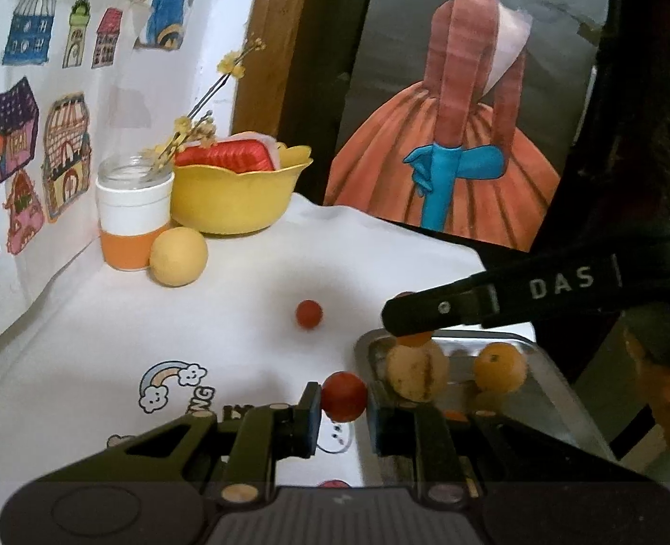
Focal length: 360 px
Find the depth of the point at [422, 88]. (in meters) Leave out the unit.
0.691

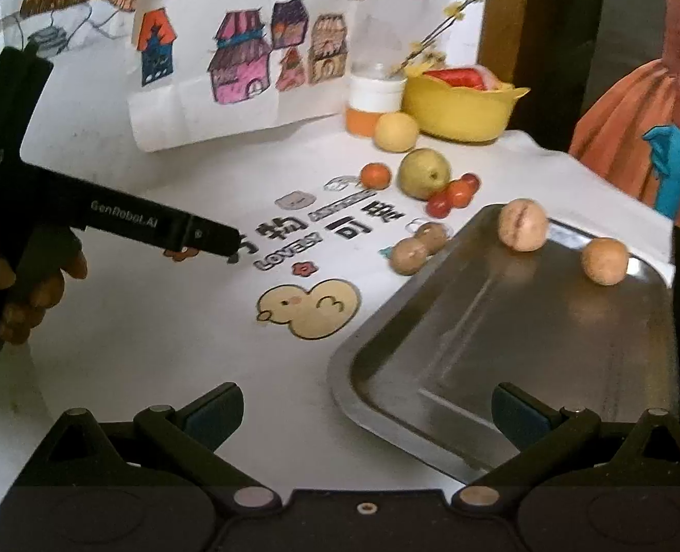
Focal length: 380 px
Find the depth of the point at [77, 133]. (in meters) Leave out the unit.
0.297

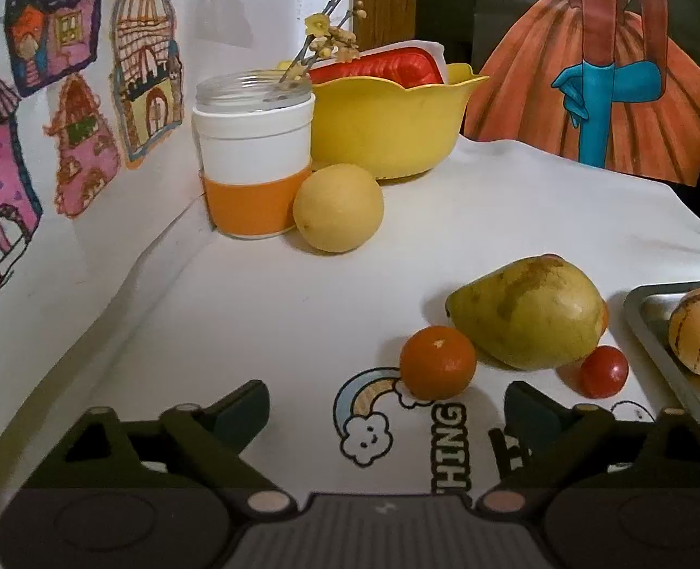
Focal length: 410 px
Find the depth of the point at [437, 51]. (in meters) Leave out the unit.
0.285

